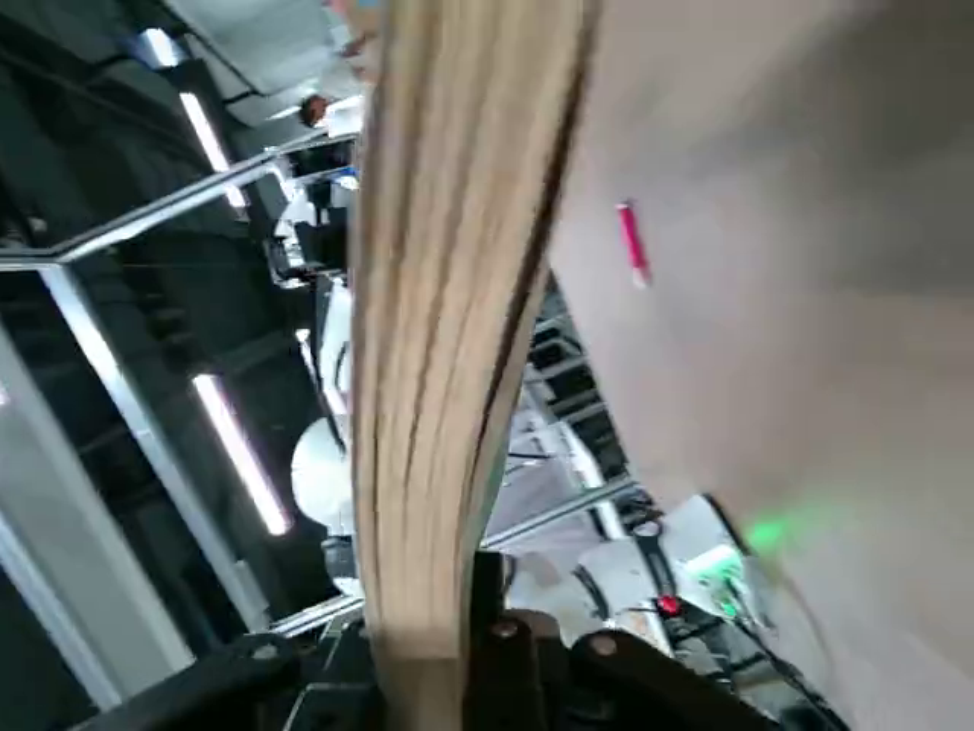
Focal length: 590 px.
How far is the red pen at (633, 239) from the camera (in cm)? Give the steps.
Real size ≈ 13.0 cm
Edges: (624, 201), (645, 287)
Size in pixels = √((645 - 624)² + (287 - 201)²) = 89 px
Distance from the camera = focal length · real size / size in pixels = 590 · 13.0 / 89 = 86.2 cm
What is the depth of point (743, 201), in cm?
51.5
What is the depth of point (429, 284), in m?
0.086
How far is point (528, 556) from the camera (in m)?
1.070
